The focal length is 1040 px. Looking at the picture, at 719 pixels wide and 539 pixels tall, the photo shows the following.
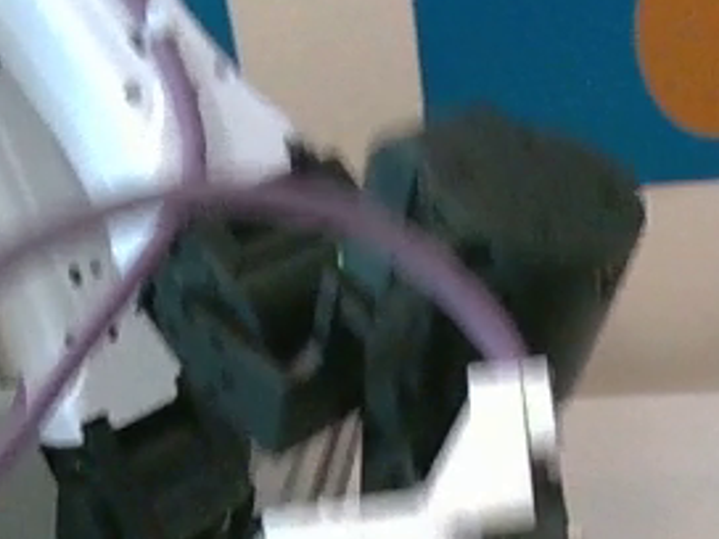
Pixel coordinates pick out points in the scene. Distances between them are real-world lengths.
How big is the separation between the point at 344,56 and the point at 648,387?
1.113 ft

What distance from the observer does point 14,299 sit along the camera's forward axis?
46.3 centimetres

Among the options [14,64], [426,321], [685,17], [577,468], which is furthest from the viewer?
[685,17]

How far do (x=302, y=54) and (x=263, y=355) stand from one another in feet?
1.506

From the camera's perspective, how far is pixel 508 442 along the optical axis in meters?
0.192

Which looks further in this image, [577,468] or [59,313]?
[577,468]

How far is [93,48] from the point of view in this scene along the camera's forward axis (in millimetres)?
346

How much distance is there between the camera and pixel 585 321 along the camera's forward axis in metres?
0.251

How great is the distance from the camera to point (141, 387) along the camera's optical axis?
0.467 meters

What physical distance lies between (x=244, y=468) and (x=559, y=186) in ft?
0.937

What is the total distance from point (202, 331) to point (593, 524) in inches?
13.68

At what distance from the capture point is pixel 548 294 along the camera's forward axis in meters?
0.241

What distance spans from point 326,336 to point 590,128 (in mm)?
471

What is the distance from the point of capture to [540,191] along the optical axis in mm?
256

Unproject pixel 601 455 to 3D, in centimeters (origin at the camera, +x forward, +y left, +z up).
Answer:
(65.3, -15.6, -12.0)

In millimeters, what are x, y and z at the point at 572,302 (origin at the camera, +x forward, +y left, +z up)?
(243, -50, -8)

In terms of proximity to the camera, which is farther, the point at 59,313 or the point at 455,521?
the point at 59,313

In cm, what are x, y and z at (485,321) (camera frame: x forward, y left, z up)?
(22.0, -2.7, -1.1)

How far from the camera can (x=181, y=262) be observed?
32.4 centimetres

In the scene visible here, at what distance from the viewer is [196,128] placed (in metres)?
0.340

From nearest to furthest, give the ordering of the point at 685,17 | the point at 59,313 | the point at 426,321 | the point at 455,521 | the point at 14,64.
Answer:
the point at 455,521 → the point at 426,321 → the point at 14,64 → the point at 59,313 → the point at 685,17

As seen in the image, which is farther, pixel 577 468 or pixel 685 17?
pixel 685 17

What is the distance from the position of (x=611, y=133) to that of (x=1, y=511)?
48.4cm
